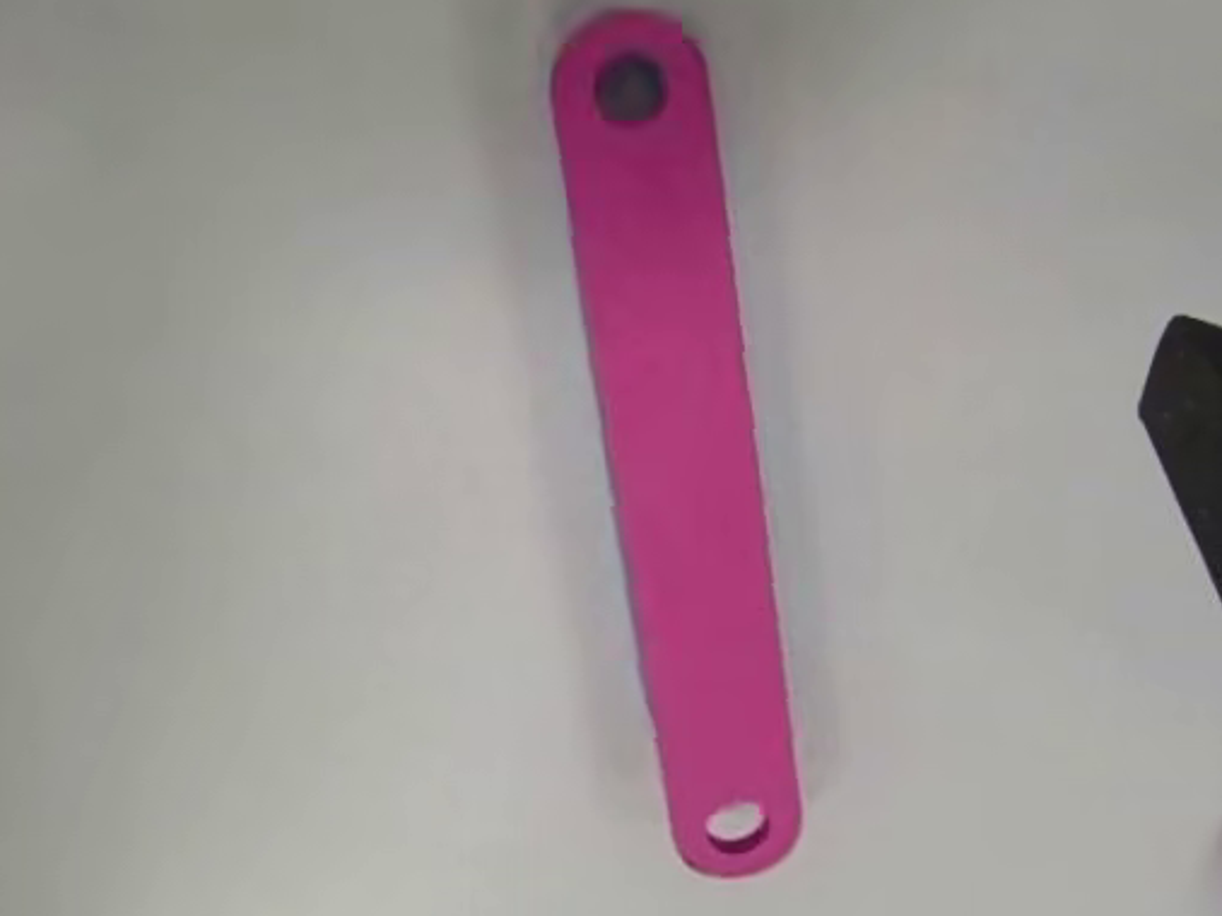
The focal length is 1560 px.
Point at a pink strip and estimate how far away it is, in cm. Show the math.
Location: (627, 95)
Edges: (605, 454), (753, 433)
Size in pixels = √((753 − 605)² + (454 − 433)²) = 149 px
Physical size ≈ 2.0 cm
Depth = focal length × physical size / size in pixels = 1560 × 2.0 / 149 = 20.9 cm
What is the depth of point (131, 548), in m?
0.224
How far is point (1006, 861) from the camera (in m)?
0.254
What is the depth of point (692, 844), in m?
0.234
